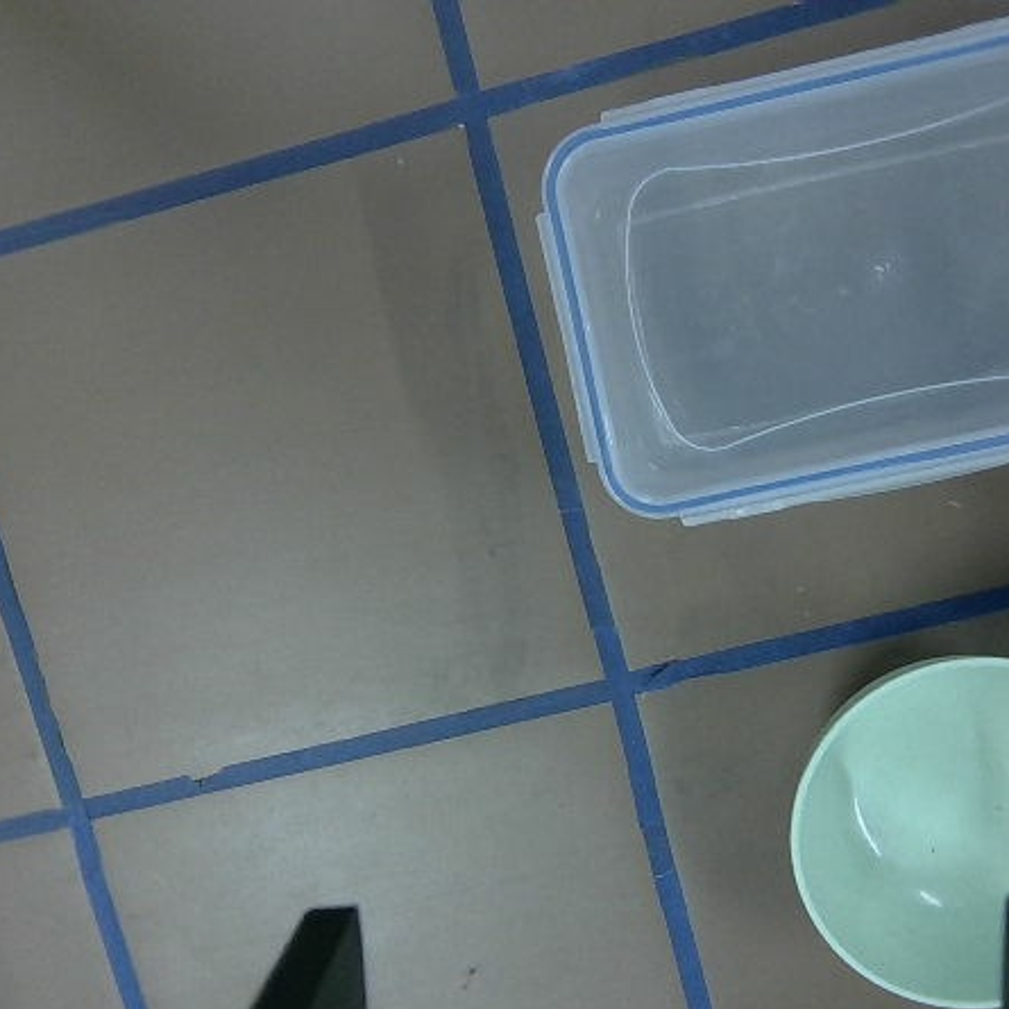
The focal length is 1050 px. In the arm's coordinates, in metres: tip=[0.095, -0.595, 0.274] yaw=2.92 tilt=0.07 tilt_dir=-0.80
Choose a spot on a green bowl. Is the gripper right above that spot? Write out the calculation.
Green bowl: pixel (980, 781)
Going straight down, the gripper lands at: (669, 633)
Offset right in the image ≈ 0.127 m
Offset up in the image ≈ -0.063 m
Image right, in the arm's axes = (cos(yaw), sin(yaw)) = (cos(2.92), sin(2.92)) = (-0.976, 0.220)
Image up, in the arm's axes = (-sin(yaw), cos(yaw)) = (-0.220, -0.976)
Move = offset right * image right + offset up * image up = 0.127 * (-0.976, 0.220) + (-0.063) * (-0.220, -0.976) = (-0.110, 0.089) m
Goal = tip + move = (0.095, -0.595) + (-0.110, 0.089) = (-0.015, -0.506) m
Length of the move = sqrt((-0.110)^2 + 0.089^2) = 0.141 m
Lined up (within 0.02 m)? 0.141 >= 0.02, so no
